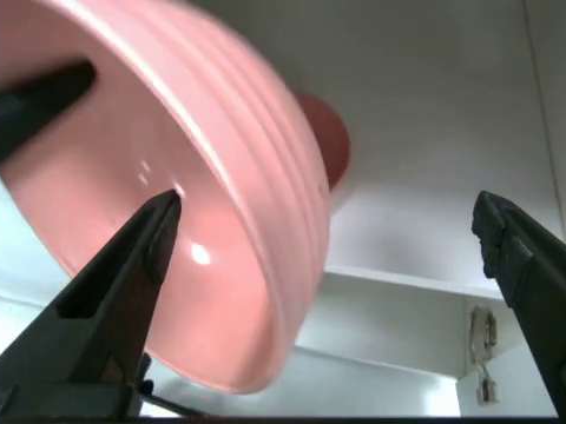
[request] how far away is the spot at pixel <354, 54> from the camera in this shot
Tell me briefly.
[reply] About 41.3 centimeters from the camera.
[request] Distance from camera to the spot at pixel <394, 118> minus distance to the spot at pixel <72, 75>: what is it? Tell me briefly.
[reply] 21.4 centimeters behind.
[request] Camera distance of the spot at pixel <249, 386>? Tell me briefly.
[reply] About 14.7 centimeters.
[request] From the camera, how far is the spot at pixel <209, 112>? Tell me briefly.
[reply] 9.2 centimeters, roughly.
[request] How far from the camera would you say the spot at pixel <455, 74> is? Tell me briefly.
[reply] 37.4 centimeters, roughly.
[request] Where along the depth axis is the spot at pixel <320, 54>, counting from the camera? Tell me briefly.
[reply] Somewhere near 42.2 centimeters.
